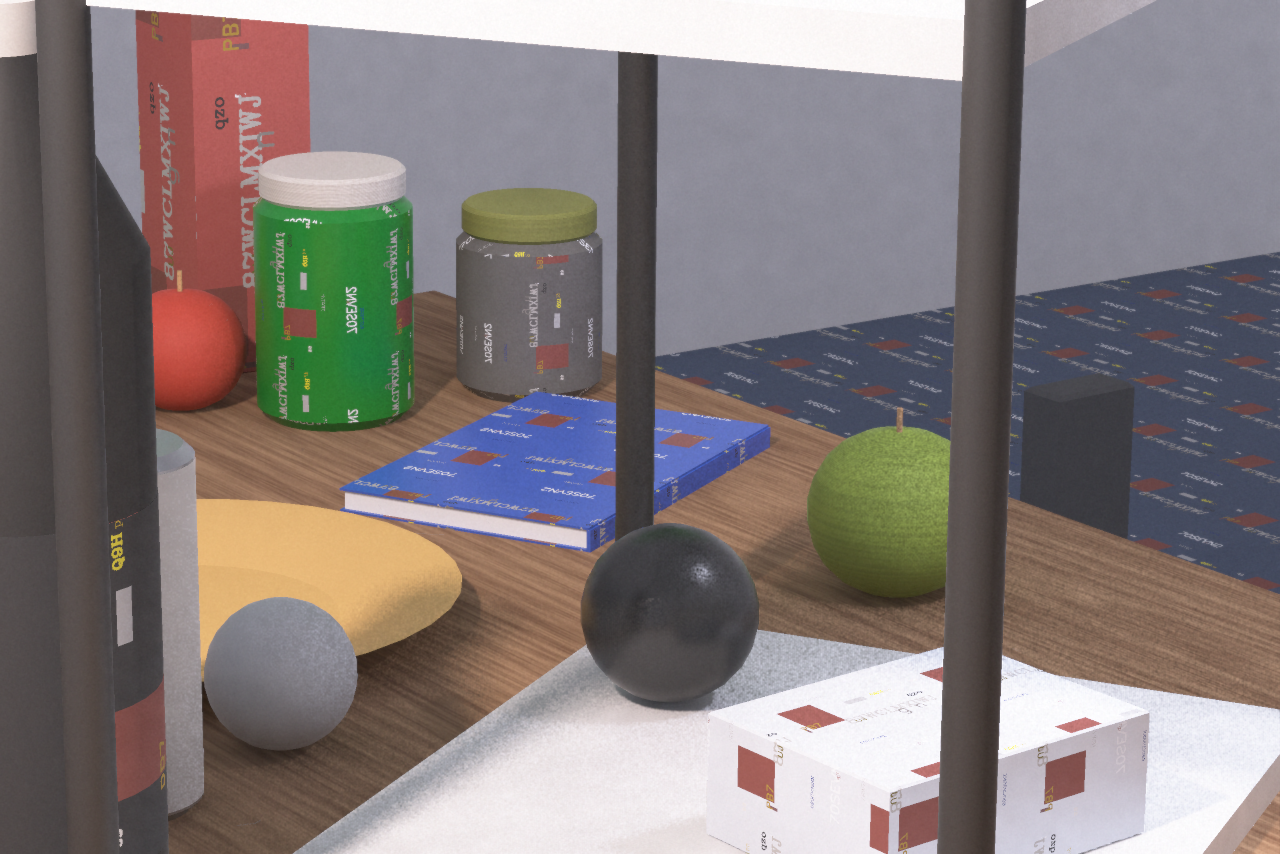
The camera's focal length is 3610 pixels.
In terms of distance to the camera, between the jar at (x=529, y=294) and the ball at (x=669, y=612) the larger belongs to the jar.
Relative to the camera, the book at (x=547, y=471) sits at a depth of 1.65 m.
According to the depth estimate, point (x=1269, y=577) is 4.21 m from the camera.
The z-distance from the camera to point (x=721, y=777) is 1.21 m.
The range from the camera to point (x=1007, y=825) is 1.18 m.
